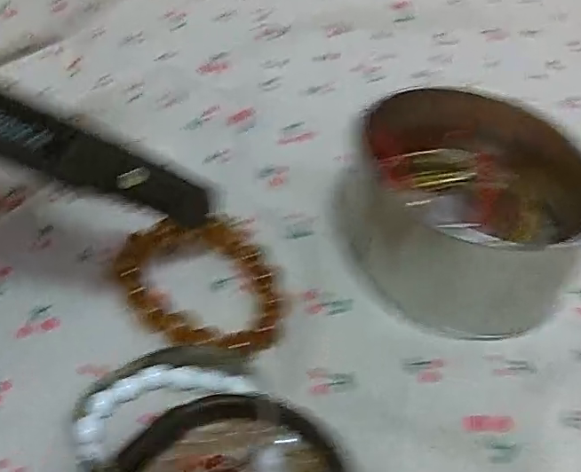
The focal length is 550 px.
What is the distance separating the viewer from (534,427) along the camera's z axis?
0.547ft

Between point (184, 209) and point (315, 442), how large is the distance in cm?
9.4

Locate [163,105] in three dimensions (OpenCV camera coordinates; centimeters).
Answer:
(-7.4, -8.1, 31.7)

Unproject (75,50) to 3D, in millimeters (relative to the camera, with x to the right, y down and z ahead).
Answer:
(-152, -146, 370)

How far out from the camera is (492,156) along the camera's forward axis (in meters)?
0.243

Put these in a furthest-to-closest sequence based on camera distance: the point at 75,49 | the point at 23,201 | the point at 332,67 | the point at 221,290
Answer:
the point at 75,49 > the point at 332,67 > the point at 23,201 > the point at 221,290

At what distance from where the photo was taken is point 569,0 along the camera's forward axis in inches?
16.59

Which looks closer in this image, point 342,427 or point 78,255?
point 342,427

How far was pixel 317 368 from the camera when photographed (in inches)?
7.47

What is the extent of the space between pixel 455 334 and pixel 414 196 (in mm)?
71

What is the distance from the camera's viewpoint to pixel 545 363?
18.4 cm

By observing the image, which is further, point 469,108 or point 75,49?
point 75,49

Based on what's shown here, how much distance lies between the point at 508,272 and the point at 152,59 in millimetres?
275

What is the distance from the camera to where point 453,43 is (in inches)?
13.69

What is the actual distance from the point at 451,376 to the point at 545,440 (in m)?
0.041

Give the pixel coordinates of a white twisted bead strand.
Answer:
[119, 418]

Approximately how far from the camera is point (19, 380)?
0.573ft

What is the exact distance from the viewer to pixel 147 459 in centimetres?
16.1
